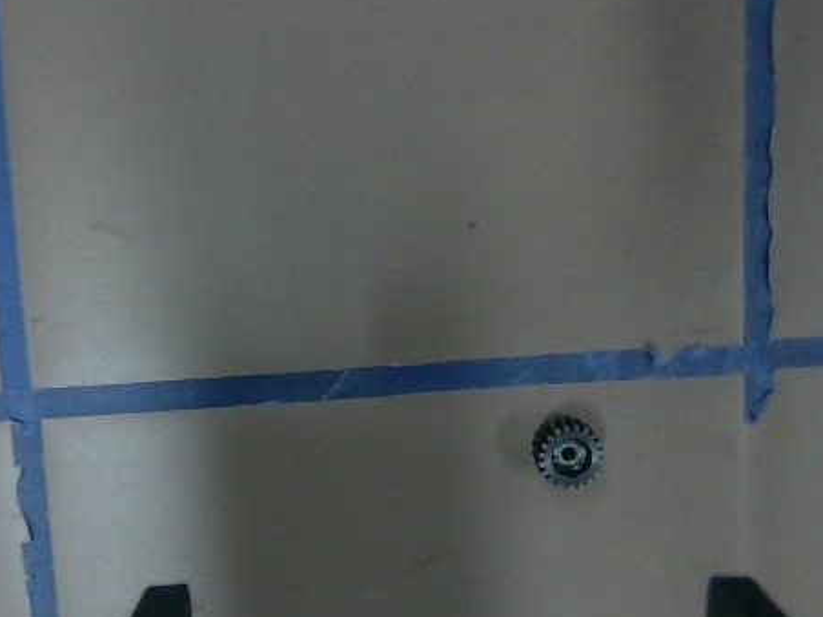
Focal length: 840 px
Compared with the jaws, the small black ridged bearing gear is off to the right.
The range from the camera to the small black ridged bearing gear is twenty-six centimetres.
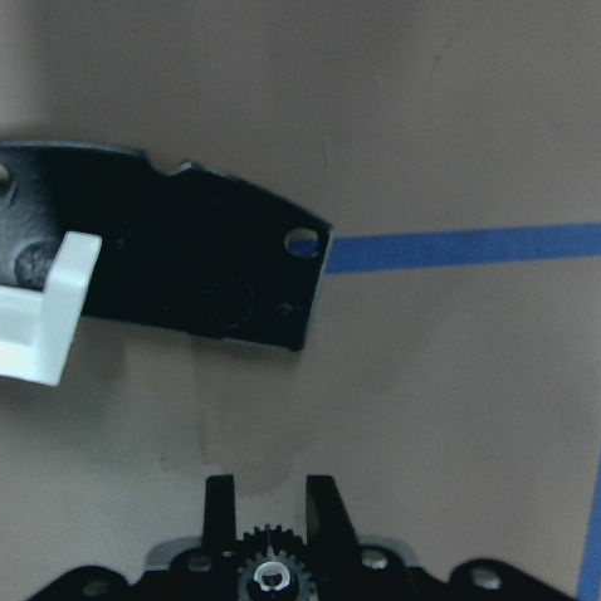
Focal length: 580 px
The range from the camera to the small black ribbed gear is fourteen centimetres.
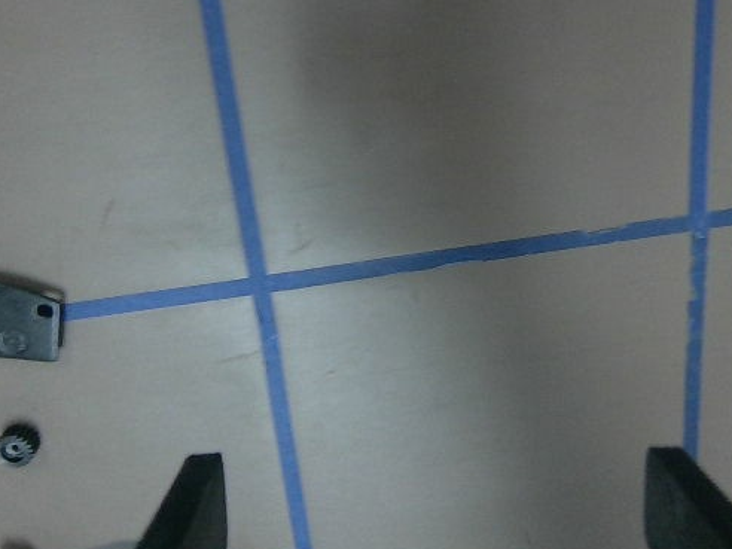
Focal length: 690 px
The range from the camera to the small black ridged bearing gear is thirty-eight centimetres.
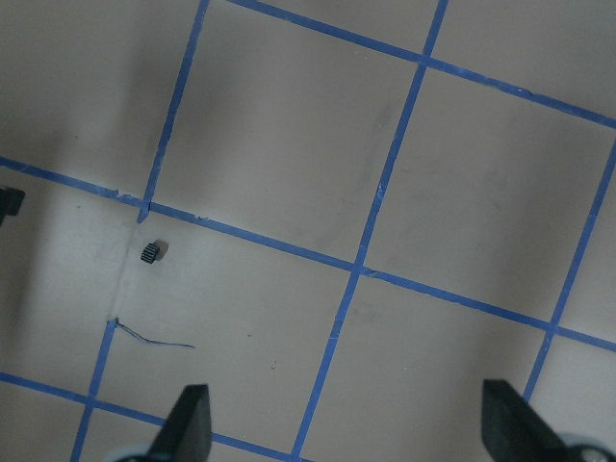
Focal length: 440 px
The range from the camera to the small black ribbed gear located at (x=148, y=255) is forty-nine centimetres.
